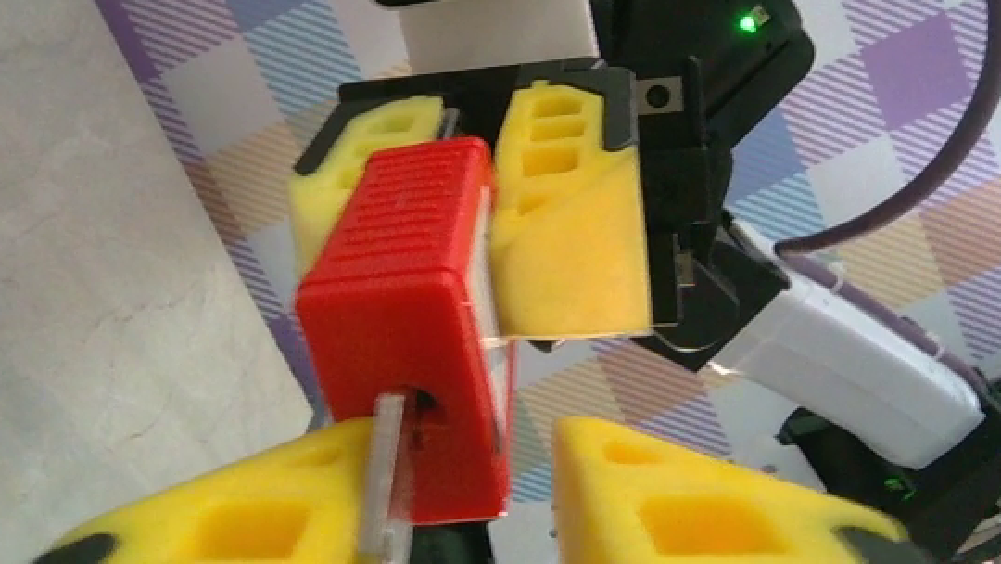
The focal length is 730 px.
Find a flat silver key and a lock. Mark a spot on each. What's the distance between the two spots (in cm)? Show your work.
Flat silver key: pixel (386, 477), depth ≈ 7.4 cm
Lock: pixel (410, 307), depth ≈ 8.3 cm
Gap in the image plane ≈ 1.6 cm
Depth gap = 8.3 - 7.4 = 0.9 cm
Total distance = √(gap in the image plane² + depth gap²) = √(1.6² + 0.9²) = 1.8 cm
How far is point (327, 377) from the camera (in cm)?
8.7
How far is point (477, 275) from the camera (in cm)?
9.7
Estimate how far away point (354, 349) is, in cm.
8.5
